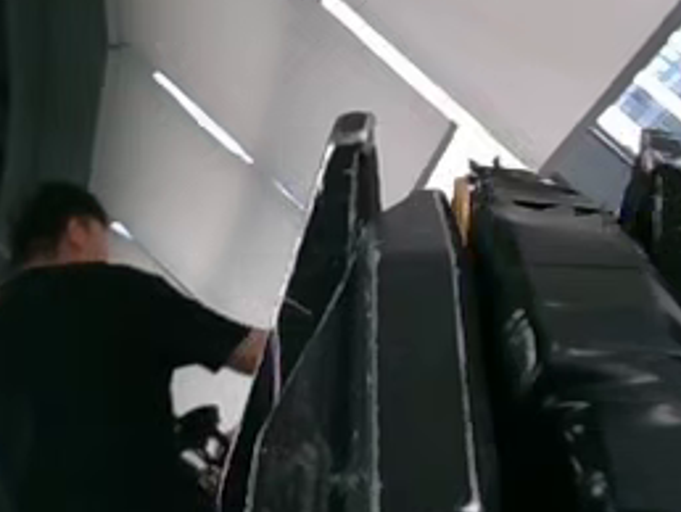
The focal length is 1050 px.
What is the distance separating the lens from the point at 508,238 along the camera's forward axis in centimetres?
7.5

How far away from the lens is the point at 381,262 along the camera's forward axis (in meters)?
0.074

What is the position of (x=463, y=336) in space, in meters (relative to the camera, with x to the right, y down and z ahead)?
(0.008, 0.005, 0.068)

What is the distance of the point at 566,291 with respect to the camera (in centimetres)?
6.9

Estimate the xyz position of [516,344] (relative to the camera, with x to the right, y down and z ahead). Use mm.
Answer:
(11, 6, 68)

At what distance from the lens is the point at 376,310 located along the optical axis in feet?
0.226

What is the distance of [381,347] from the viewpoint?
2.59 inches

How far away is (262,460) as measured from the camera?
65mm

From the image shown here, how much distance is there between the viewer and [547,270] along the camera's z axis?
7.1 centimetres

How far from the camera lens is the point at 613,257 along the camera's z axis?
0.241ft

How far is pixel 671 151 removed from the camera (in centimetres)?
10.7
